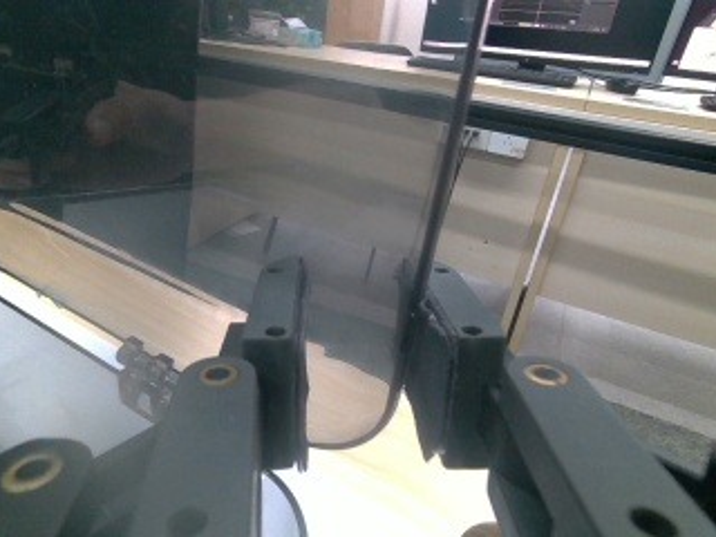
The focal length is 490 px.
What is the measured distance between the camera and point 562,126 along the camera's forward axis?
80.5cm

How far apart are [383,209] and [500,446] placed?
4.2 centimetres

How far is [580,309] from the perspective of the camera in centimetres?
129.3

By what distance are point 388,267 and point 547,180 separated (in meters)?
1.20

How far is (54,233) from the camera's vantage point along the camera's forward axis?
6.26 inches

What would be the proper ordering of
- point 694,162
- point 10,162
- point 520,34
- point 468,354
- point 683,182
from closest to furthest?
point 468,354
point 10,162
point 694,162
point 683,182
point 520,34

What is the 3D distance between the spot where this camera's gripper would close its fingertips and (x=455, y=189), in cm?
119.8

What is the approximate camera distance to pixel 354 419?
0.10 metres

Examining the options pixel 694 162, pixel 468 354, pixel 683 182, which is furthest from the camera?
pixel 683 182

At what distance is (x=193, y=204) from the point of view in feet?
0.37

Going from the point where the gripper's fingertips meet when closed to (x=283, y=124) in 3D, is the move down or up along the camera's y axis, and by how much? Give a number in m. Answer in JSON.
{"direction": "up", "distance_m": 0.034}

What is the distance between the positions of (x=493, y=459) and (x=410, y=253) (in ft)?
0.12

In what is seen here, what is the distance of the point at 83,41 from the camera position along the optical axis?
0.397 feet

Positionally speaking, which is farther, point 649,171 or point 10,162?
point 649,171

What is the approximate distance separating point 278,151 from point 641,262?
4.194ft

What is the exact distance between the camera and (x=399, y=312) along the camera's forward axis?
0.09 metres

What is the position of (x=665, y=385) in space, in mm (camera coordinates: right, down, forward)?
(866, 333, 1456)

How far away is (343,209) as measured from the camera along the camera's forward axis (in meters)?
0.09

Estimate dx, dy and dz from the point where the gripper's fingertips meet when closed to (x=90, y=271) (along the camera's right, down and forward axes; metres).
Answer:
(-0.087, -0.005, 0.041)

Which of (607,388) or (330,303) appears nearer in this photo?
(330,303)

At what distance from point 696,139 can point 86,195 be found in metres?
0.84

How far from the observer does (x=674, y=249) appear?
114.3 cm

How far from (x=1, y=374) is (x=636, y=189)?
4.042ft

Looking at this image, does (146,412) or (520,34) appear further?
(520,34)

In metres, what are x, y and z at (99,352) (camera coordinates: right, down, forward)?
(-0.072, 0.024, 0.130)

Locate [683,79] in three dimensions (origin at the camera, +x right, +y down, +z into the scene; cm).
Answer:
(79.5, -46.5, 126.7)

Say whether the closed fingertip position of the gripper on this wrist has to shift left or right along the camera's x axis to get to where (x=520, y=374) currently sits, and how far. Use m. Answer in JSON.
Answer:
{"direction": "right", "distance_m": 0.024}
